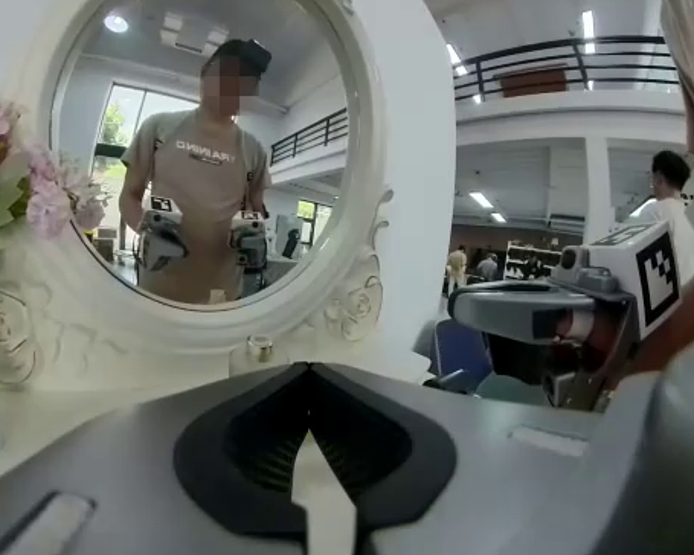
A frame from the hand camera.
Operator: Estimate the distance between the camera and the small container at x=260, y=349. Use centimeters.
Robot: 22.1 centimetres
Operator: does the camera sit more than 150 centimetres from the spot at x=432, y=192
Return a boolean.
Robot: false
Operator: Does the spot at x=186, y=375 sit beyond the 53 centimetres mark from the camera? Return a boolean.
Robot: false
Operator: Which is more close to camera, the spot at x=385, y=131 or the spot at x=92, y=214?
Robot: the spot at x=92, y=214
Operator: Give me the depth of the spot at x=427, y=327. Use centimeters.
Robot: 94.2 centimetres
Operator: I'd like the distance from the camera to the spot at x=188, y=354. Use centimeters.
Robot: 22.7 centimetres
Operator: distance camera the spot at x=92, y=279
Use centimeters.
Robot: 14.3 centimetres
